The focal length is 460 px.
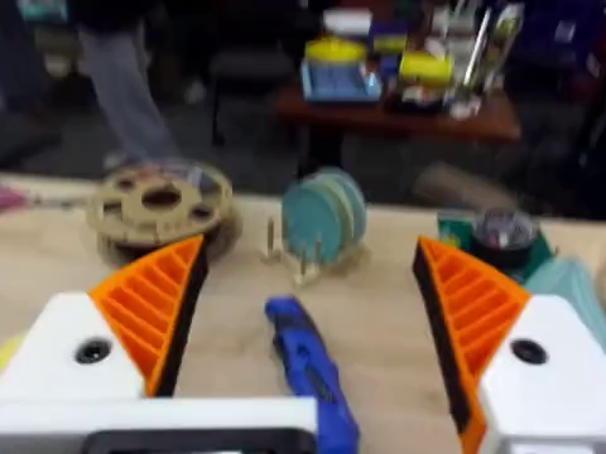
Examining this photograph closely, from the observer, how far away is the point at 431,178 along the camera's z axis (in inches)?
88.13

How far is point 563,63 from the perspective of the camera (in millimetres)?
3278

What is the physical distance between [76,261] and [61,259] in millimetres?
23

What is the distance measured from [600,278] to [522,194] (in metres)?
1.828

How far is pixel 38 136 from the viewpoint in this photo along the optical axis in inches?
69.16

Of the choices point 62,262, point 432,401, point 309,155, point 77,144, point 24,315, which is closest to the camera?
point 432,401

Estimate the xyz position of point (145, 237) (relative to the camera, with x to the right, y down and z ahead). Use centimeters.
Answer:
(-19.7, 1.3, 57.8)

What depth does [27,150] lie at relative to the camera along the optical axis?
173.2cm

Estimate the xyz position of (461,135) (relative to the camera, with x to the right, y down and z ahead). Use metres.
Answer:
(0.426, -0.247, 1.244)

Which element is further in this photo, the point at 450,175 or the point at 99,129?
the point at 99,129

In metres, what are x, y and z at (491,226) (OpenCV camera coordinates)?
(0.261, -0.001, 0.642)

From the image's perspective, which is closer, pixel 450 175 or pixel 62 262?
pixel 62 262

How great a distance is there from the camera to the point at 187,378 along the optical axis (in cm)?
50.1

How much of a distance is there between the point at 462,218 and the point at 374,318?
0.861 feet

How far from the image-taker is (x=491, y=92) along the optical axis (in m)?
1.424

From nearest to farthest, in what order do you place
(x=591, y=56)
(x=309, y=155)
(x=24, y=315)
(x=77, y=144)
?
(x=24, y=315) < (x=309, y=155) < (x=77, y=144) < (x=591, y=56)

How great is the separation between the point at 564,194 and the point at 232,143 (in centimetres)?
180.0

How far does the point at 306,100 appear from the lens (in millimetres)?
1302

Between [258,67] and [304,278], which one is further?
[258,67]

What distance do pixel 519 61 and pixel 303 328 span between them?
11.622 feet

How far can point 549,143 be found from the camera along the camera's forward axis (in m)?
2.764

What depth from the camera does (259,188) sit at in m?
2.356

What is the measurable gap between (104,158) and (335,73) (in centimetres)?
155.4
